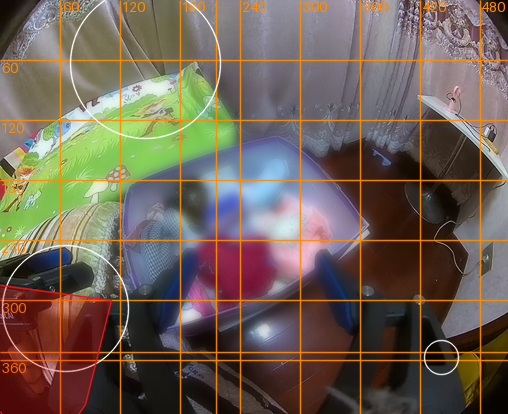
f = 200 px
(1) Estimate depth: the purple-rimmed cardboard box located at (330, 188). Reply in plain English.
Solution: The purple-rimmed cardboard box located at (330, 188) sits about 29.9 cm away.
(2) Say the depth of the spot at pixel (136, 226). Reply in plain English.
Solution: About 25.7 cm from the camera.
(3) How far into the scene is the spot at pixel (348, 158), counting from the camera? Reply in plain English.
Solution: Around 137.3 cm.
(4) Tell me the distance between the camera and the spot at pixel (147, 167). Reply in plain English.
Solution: Its depth is about 31.9 cm.
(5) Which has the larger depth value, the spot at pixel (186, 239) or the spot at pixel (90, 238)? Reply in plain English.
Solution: The spot at pixel (186, 239) is farther.
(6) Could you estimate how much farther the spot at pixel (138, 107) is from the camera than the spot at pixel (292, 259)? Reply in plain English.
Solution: Just about 27.4 cm.
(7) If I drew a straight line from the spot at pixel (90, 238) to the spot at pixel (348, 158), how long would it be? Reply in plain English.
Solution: Somewhere around 154.8 cm.
